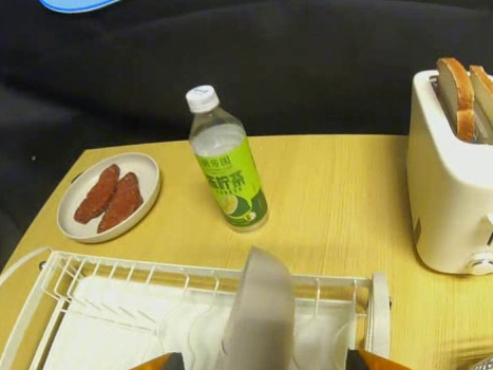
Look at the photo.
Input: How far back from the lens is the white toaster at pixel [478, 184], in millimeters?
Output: That's 232mm.
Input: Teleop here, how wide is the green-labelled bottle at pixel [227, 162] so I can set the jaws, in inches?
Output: It measures about 2.2in.
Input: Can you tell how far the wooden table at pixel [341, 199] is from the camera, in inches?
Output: Close to 17.9in.
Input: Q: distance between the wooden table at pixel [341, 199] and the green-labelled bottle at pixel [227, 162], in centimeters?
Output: Roughly 17.9cm in a straight line.
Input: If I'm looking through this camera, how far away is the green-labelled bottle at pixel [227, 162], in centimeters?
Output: It's about 34.9cm away.
